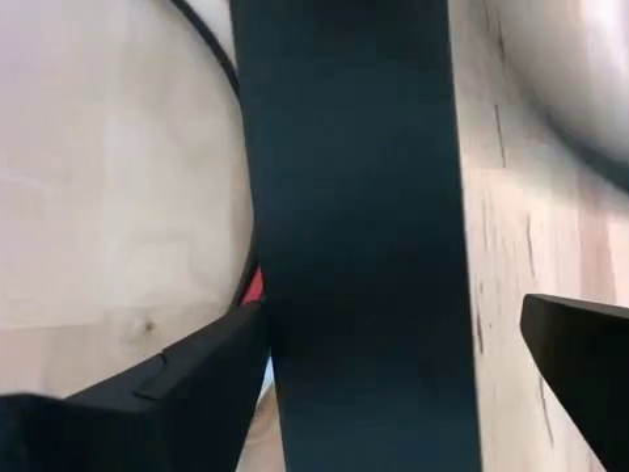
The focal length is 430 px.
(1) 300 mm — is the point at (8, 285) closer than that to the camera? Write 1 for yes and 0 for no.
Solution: 1
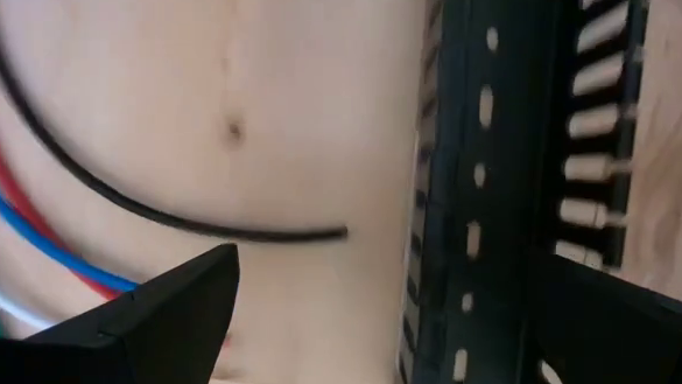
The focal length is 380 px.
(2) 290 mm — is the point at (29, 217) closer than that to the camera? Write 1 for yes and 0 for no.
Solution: 1
